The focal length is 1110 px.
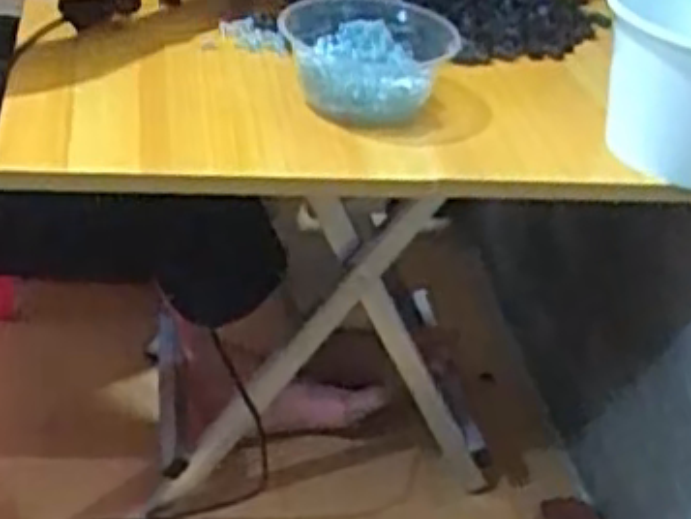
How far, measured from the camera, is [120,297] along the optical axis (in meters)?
1.316

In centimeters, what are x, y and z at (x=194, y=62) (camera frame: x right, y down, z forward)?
(-12.2, -15.9, 89.8)

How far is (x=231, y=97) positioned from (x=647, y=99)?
0.335m

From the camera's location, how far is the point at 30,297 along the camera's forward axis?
1358 millimetres

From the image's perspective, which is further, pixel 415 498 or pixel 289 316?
pixel 415 498

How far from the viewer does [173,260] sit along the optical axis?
1.010 metres

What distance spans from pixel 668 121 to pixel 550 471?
554 mm

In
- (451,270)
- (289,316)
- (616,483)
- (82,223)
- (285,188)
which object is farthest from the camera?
(451,270)

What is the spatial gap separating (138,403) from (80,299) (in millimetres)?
145

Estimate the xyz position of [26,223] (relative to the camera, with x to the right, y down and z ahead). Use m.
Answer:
(-0.256, -0.029, 0.896)

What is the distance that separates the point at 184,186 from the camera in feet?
2.446

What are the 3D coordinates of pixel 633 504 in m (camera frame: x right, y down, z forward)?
(0.297, 0.252, 1.143)

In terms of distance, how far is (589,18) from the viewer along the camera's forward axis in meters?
1.044

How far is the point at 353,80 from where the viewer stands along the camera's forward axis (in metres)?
0.831

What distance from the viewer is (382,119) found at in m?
0.834

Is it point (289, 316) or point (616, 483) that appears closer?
point (289, 316)

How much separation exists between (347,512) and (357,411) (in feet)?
0.416

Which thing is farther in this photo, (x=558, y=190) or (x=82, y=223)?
(x=82, y=223)

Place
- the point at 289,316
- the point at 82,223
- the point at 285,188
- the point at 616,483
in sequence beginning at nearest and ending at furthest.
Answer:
the point at 285,188 → the point at 82,223 → the point at 289,316 → the point at 616,483

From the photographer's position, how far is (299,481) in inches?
47.57

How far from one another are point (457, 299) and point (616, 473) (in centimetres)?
28.6

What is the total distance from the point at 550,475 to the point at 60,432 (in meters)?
0.562

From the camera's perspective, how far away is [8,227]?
3.001 feet
